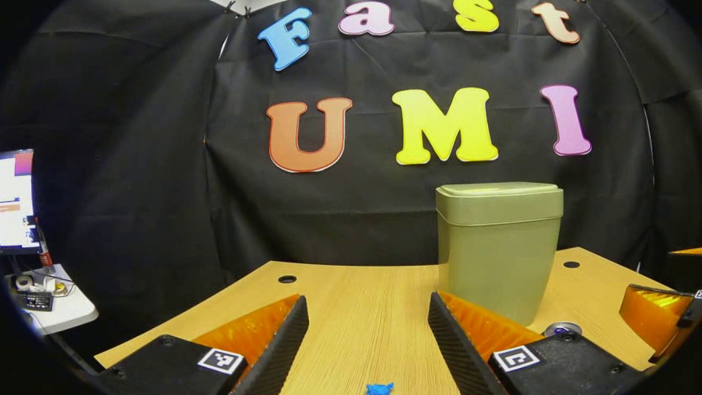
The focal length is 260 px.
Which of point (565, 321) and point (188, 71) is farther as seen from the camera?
point (188, 71)

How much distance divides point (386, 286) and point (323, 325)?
0.748 feet

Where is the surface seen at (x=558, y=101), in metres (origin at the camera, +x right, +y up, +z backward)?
(0.740, 0.395, -0.631)

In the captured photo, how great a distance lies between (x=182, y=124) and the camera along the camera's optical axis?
0.766m

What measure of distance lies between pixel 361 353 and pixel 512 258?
0.299m

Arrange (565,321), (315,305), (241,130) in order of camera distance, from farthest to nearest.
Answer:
(241,130), (315,305), (565,321)

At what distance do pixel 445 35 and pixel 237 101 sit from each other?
0.904 metres

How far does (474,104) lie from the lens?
793mm

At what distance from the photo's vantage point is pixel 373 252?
844 mm

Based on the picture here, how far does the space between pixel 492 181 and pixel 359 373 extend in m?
0.767

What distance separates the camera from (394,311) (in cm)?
48.6

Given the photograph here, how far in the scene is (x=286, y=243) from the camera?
2.909ft

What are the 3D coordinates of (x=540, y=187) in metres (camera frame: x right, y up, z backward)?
(0.276, 0.015, -0.300)

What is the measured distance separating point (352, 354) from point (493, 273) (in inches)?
10.73

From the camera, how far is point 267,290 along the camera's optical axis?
61.0cm

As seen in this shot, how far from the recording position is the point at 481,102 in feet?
2.570

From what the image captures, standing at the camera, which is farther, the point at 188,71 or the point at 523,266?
the point at 188,71

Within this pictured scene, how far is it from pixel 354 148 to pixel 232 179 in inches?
18.64

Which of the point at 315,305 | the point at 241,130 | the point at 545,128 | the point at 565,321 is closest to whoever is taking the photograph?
the point at 565,321

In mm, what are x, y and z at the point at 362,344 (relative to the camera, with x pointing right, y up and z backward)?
(14, -293, -381)

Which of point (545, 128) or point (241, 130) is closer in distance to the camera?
point (545, 128)

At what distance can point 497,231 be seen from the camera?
0.320 meters

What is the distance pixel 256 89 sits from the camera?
2.961ft
